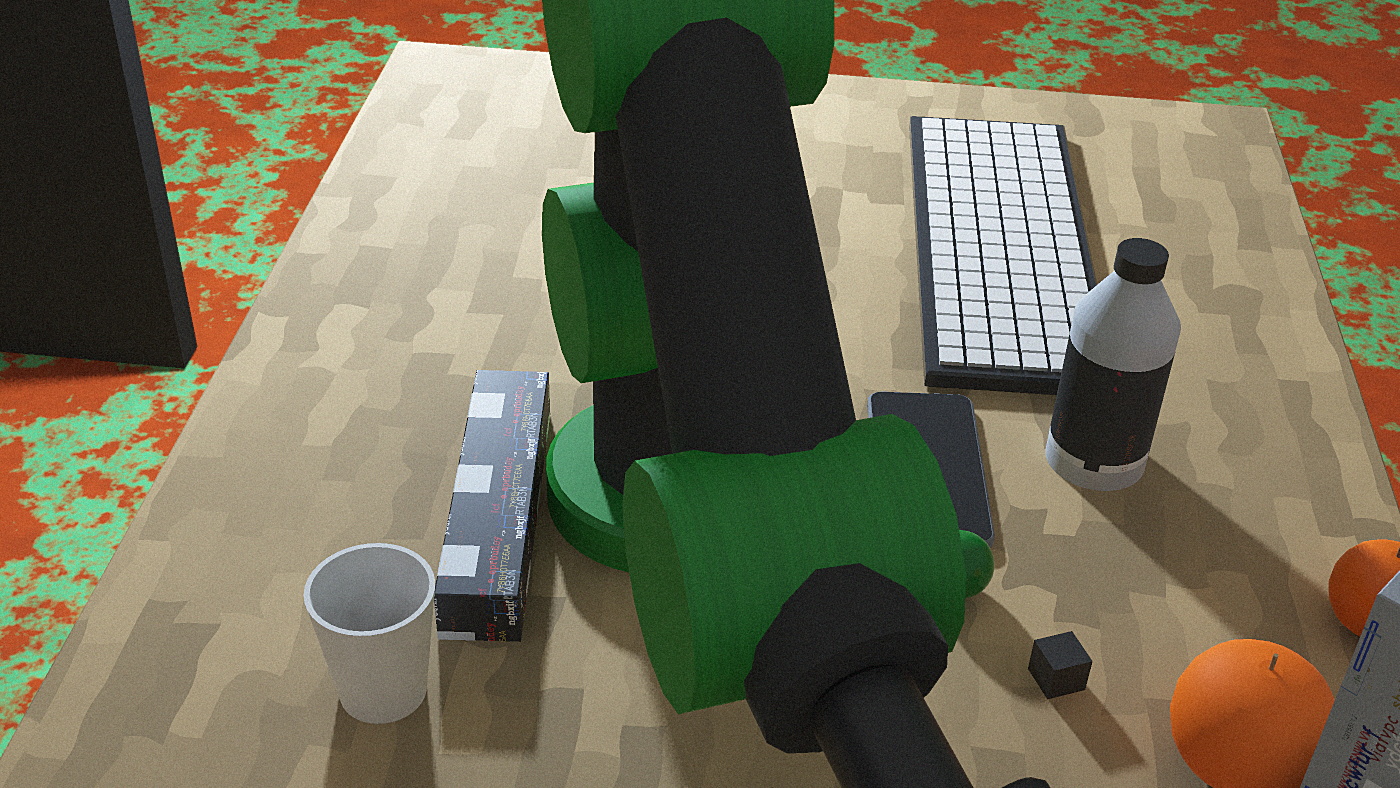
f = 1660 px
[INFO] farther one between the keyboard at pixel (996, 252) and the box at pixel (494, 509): The keyboard.
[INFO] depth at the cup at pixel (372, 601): 90.1cm.
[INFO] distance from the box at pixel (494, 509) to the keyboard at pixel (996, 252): 46.6cm.
